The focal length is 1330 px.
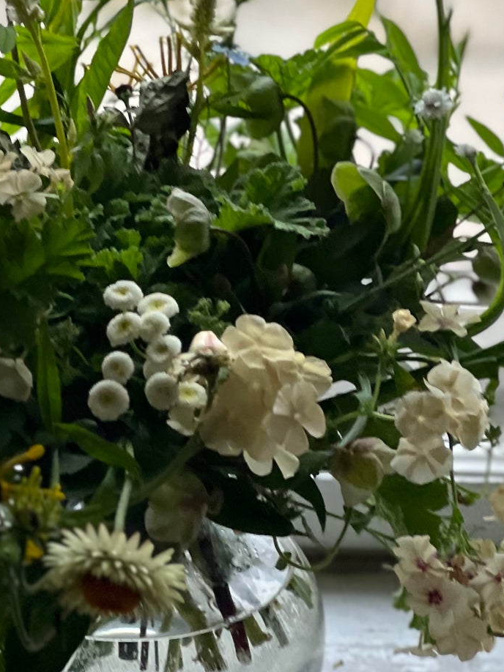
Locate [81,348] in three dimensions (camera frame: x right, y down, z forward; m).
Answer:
(-0.08, 0.01, 0.65)

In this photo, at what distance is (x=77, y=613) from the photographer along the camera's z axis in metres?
0.58

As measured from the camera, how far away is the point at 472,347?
729mm

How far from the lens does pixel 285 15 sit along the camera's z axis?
3.54ft

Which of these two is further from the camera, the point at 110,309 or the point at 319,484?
the point at 319,484

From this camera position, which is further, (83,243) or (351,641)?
(351,641)

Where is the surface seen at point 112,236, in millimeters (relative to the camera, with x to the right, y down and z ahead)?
(-70, -50, 665)

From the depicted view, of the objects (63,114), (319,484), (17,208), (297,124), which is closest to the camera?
(17,208)

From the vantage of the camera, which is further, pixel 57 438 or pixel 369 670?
pixel 369 670

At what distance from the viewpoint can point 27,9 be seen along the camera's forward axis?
0.61m

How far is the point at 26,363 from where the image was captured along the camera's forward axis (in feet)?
2.06

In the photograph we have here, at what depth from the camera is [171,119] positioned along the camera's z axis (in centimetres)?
68

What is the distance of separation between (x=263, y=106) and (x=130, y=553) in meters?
0.32

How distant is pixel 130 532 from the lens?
0.67m

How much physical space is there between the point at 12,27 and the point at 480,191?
0.88ft

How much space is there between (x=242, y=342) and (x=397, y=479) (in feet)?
0.52

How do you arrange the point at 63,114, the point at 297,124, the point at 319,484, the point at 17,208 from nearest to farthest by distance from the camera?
the point at 17,208 < the point at 63,114 < the point at 297,124 < the point at 319,484

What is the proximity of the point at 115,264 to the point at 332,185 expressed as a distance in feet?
0.51

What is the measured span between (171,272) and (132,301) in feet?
0.27

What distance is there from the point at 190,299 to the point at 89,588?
19 centimetres

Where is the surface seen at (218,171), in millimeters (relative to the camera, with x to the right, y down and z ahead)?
(-20, -98, 790)

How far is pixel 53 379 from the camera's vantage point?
60 centimetres

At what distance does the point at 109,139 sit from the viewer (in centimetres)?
69
